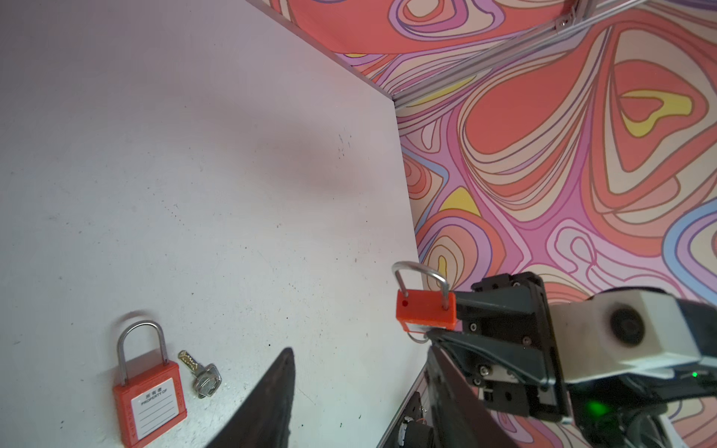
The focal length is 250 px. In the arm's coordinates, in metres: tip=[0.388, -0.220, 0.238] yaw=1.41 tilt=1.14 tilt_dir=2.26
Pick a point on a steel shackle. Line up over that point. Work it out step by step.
Steel shackle: at (143, 322)
Going straight down, the gripper lands at: (142, 329)
Error right in the picture ≈ -0.003 m
Error up in the picture ≈ 0.006 m
Picture right, in the arm's axes = (cos(yaw), sin(yaw)) = (cos(1.41), sin(1.41)) = (0.160, 0.987)
Picture up, in the arm's axes = (-sin(yaw), cos(yaw)) = (-0.987, 0.160)
Move = error right · picture right + error up · picture up = -0.003 · (0.160, 0.987) + 0.006 · (-0.987, 0.160) = (-0.006, -0.002) m
Goal = tip + move = (0.388, -0.220) + (-0.006, -0.002) = (0.382, -0.222) m
Distance to move = √((-0.006)² + (-0.002)²) = 0.006 m
Lined up already (within 0.02 m)? 0.006 < 0.02, so yes
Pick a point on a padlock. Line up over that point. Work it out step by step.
Padlock: at (148, 395)
Going straight down, the gripper lands at: (142, 329)
Error right in the picture ≈ 0.007 m
Error up in the picture ≈ -0.045 m
Picture right, in the arm's axes = (cos(yaw), sin(yaw)) = (cos(1.41), sin(1.41)) = (0.160, 0.987)
Picture up, in the arm's axes = (-sin(yaw), cos(yaw)) = (-0.987, 0.160)
Move = error right · picture right + error up · picture up = 0.007 · (0.160, 0.987) + (-0.045) · (-0.987, 0.160) = (0.046, 0.000) m
Goal = tip + move = (0.388, -0.220) + (0.046, 0.000) = (0.434, -0.220) m
Distance to move = √(0.046² + 0.000²) = 0.046 m
Lined up already (within 0.02 m)? 0.046 ≥ 0.02, so no
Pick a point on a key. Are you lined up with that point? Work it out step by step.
Key: at (207, 381)
Going straight down, the gripper lands at: (142, 329)
Error right in the picture ≈ 0.061 m
Error up in the picture ≈ -0.050 m
Picture right, in the arm's axes = (cos(yaw), sin(yaw)) = (cos(1.41), sin(1.41)) = (0.160, 0.987)
Picture up, in the arm's axes = (-sin(yaw), cos(yaw)) = (-0.987, 0.160)
Move = error right · picture right + error up · picture up = 0.061 · (0.160, 0.987) + (-0.050) · (-0.987, 0.160) = (0.059, 0.052) m
Goal = tip + move = (0.388, -0.220) + (0.059, 0.052) = (0.447, -0.168) m
Distance to move = √(0.059² + 0.052²) = 0.079 m
Lined up (within 0.02 m)? 0.079 ≥ 0.02, so no
